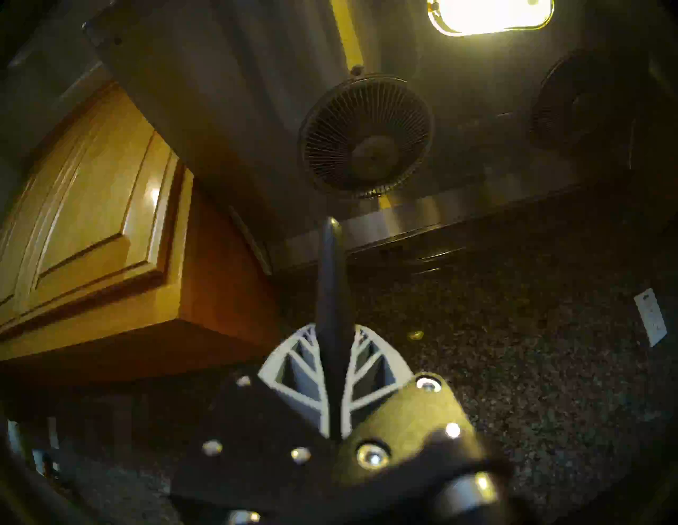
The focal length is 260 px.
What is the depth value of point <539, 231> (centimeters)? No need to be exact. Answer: 48
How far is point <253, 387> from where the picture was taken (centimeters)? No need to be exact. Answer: 8
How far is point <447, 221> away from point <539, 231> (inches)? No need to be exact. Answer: 8
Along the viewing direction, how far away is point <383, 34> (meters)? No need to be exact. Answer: 0.25
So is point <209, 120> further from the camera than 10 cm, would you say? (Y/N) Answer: Y
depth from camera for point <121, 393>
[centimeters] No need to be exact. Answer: 54
